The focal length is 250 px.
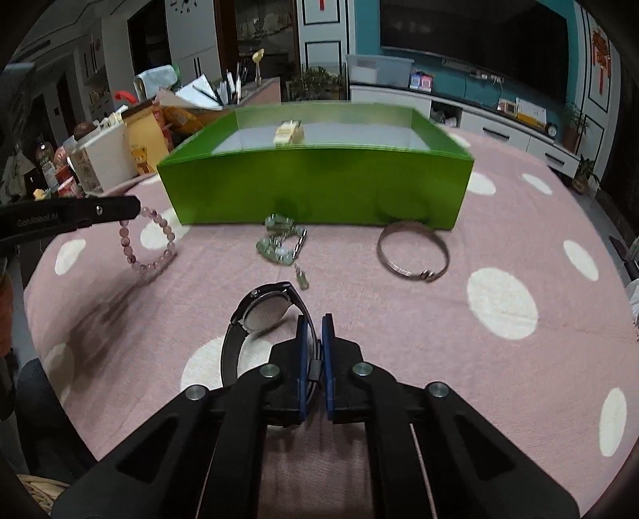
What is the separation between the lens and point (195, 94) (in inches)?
14.22

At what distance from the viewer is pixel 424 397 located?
2.50 inches

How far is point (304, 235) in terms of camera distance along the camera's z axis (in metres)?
0.200

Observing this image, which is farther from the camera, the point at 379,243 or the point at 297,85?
the point at 297,85

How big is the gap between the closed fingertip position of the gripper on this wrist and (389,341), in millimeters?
46

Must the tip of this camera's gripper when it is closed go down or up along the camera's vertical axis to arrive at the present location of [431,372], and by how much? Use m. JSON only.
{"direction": "down", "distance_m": 0.029}

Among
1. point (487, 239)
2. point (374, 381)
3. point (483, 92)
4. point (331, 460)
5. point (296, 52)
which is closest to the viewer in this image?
point (374, 381)

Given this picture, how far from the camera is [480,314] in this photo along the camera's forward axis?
143 millimetres

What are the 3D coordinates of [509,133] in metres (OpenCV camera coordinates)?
(1.421, -0.921, 1.206)

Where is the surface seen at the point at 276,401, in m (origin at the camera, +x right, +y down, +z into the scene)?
(-0.012, 0.043, 0.065)

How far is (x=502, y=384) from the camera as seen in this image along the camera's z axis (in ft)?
0.345

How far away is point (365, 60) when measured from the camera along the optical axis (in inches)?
51.12

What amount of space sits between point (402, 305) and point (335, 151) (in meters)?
0.116

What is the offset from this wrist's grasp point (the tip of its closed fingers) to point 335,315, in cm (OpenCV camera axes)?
(1.1, -0.1, 2.4)

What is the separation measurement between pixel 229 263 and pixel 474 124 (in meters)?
1.914

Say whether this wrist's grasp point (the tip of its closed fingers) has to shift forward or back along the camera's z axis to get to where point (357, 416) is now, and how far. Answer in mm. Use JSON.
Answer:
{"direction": "back", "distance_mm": 66}

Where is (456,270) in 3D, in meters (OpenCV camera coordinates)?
(0.111, 0.009, 0.172)

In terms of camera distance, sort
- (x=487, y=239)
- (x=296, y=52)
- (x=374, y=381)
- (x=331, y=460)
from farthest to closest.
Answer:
(x=296, y=52)
(x=487, y=239)
(x=331, y=460)
(x=374, y=381)

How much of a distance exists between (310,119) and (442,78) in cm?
191.9

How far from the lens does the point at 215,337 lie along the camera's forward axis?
0.473ft

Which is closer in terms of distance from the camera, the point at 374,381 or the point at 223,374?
the point at 374,381

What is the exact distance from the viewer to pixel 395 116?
30.4 cm

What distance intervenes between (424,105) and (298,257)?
179.2 centimetres

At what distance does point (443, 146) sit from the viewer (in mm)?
207

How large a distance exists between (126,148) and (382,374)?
0.521 m

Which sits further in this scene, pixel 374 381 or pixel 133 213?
pixel 133 213

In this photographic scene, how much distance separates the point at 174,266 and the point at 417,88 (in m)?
1.923
